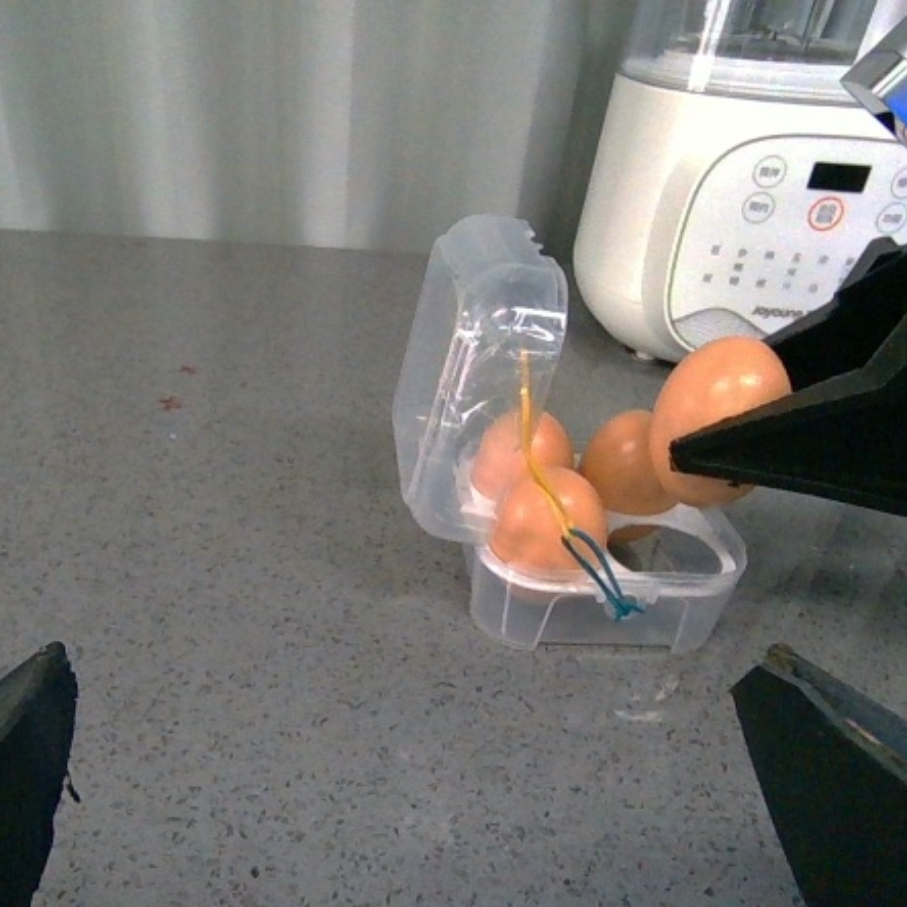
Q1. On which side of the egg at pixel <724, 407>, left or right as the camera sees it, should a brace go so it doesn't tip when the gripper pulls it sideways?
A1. left

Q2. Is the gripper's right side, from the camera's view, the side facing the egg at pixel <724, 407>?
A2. yes

